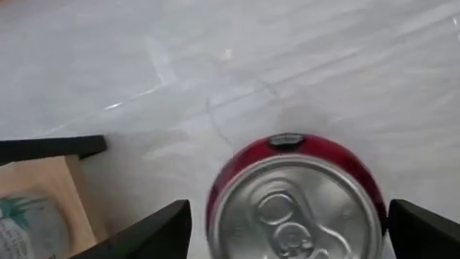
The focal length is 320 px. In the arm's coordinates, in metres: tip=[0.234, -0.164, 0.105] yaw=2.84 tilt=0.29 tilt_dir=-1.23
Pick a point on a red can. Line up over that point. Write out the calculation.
Red can: pixel (293, 226)
Where the gripper would land: (294, 216)
Error right in the picture ≈ 0.002 m
Error up in the picture ≈ 0.006 m (as if seen from straight overhead; perspective puts the point's pixel below the landing spot)
Picture right, in the arm's axes = (cos(yaw), sin(yaw)) = (cos(2.84), sin(2.84)) = (-0.955, 0.297)
Picture up, in the arm's axes = (-sin(yaw), cos(yaw)) = (-0.297, -0.955)
Move = error right × picture right + error up × picture up = 0.002 × (-0.955, 0.297) + 0.006 × (-0.297, -0.955) = (-0.004, -0.005) m
Target = tip + move = (0.234, -0.164) + (-0.004, -0.005) = (0.230, -0.169) m
Distance to move = √((-0.004)² + (-0.005)²) = 0.006 m
Lined up to begin with (within 0.02 m)? 0.006 < 0.02, so yes
